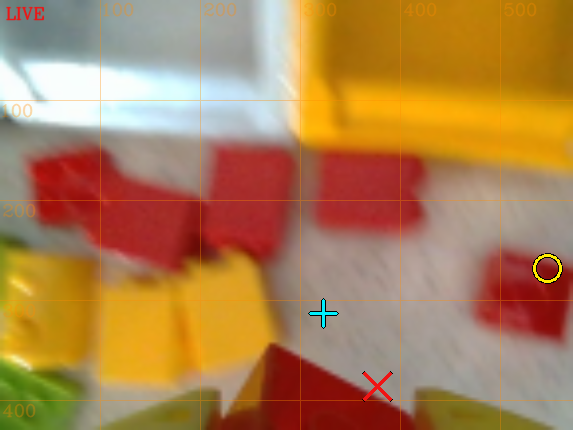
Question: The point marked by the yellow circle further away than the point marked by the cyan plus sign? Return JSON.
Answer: {"answer": false}

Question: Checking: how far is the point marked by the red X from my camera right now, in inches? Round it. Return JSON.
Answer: {"answer_in": 8}

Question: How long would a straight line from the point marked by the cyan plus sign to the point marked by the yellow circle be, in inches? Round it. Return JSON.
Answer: {"answer_in": 4}

